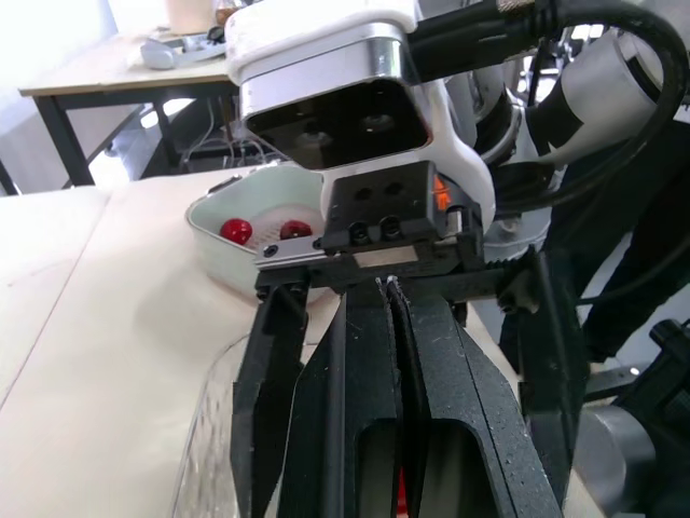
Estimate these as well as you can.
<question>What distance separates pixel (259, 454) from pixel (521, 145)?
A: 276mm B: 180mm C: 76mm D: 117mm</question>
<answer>A</answer>
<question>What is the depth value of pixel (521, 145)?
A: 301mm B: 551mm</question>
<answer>A</answer>
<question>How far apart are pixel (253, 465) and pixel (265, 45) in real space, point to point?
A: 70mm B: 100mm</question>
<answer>B</answer>
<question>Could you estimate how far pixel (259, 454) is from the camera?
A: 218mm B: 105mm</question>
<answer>B</answer>
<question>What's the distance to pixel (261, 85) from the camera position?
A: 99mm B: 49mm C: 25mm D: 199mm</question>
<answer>A</answer>
